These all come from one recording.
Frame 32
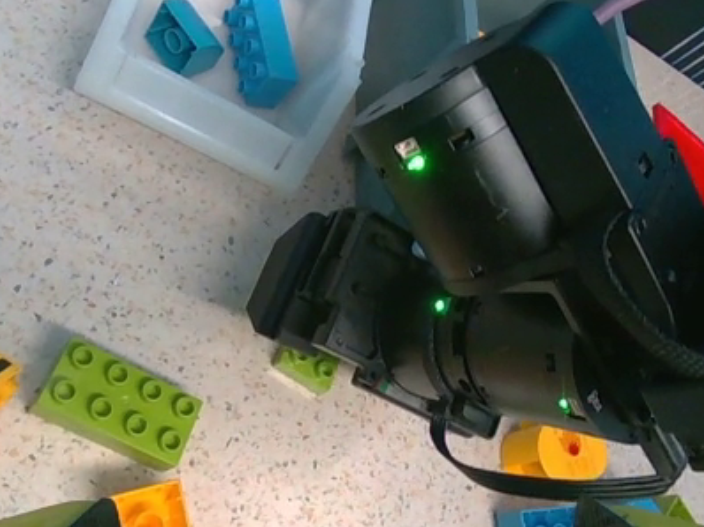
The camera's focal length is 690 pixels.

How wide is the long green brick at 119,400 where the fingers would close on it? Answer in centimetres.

roughly 3.5 cm

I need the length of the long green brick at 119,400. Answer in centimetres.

roughly 6.2 cm

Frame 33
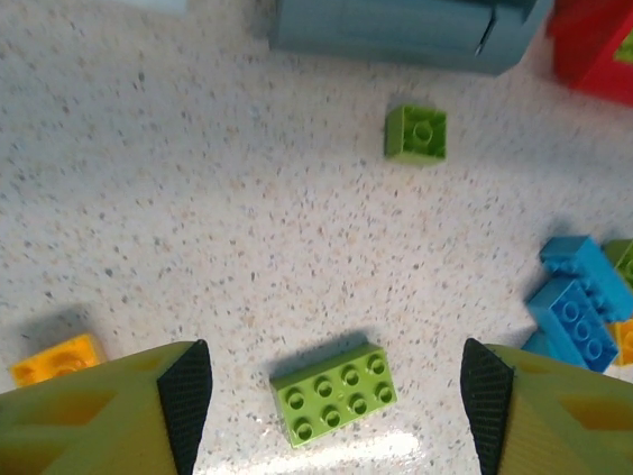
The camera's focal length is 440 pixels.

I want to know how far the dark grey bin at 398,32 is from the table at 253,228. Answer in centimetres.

roughly 13.5 cm

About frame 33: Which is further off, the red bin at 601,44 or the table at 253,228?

the red bin

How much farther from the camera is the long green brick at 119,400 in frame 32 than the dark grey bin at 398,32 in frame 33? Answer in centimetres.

4.9 cm

